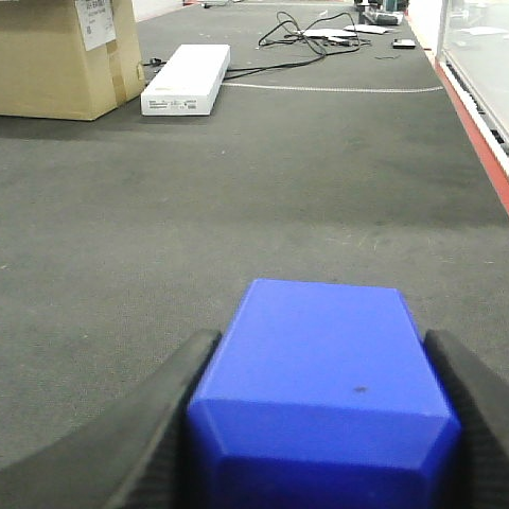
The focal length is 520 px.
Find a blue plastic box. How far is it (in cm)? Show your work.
Pixel: (319, 408)
Edges: (194, 394), (444, 394)
Size in the image = 444 − 194 = 250 px
Real size ≈ 4.3 cm
Distance = focal length × real size / size in the image = 520 × 4.3 / 250 = 8.9 cm
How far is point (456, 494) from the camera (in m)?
0.089
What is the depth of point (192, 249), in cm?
64.1
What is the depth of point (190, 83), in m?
1.179
